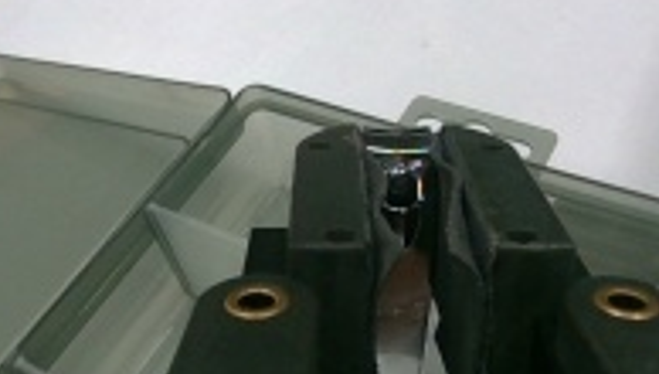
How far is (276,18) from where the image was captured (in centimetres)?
30.7

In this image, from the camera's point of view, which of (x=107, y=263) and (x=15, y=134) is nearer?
(x=107, y=263)

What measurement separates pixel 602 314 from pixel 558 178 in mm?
109

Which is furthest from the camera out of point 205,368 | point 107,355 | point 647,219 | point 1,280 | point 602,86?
point 602,86

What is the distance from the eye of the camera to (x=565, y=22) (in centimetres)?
28.0

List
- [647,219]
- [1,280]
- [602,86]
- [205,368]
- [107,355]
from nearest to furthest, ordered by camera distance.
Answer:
[205,368]
[647,219]
[107,355]
[1,280]
[602,86]

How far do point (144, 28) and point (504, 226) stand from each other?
260 millimetres

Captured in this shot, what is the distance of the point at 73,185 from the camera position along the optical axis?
254mm

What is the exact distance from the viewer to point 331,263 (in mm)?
80

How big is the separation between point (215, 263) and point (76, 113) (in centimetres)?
11.5

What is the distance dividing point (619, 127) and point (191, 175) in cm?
13.9

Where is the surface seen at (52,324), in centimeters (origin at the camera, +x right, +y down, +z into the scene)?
(-6.4, 3.2, 17.1)

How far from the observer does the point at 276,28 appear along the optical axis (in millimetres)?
302

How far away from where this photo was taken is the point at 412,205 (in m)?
0.103

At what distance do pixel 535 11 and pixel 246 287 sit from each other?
0.240 meters

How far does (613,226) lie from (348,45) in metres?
0.142

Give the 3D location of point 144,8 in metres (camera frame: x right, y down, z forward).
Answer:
(-0.080, -0.077, 0.325)

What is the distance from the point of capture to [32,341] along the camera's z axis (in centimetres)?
16.7

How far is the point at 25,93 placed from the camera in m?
0.290

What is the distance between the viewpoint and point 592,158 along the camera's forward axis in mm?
233

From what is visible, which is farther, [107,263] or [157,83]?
[157,83]

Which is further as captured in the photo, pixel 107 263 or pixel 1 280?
pixel 1 280

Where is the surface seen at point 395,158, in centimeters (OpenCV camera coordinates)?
(1.0, -0.4, 10.6)
